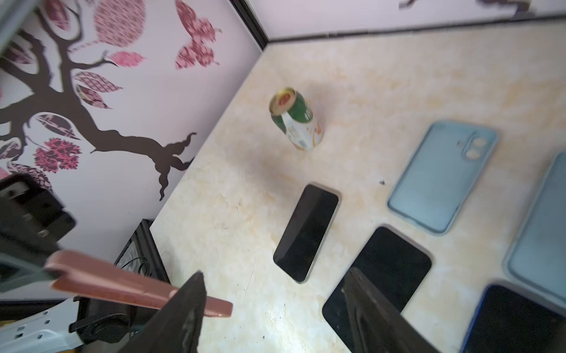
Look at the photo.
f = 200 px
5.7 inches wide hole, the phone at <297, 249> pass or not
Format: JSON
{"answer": true}
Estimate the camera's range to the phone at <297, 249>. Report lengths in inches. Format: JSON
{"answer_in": 13.2}
